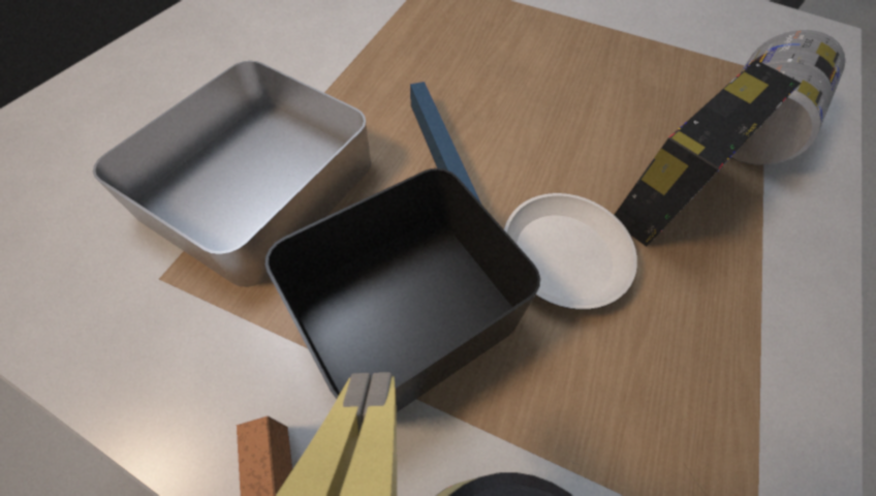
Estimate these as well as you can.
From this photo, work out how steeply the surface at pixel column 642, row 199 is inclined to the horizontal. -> 90 degrees
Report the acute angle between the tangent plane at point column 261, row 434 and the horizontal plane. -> 1 degree
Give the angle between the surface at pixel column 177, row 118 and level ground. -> 90 degrees
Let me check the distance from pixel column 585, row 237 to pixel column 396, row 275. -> 149 mm
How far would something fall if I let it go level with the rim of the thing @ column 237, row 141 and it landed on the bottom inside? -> 45 mm
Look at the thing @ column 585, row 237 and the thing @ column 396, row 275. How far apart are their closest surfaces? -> 9 mm
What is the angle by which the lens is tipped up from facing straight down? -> 31 degrees
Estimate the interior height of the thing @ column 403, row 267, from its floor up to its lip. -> 61 mm
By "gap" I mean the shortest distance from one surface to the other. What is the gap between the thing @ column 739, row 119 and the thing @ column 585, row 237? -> 9 mm
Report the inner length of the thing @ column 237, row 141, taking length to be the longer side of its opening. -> 149 mm
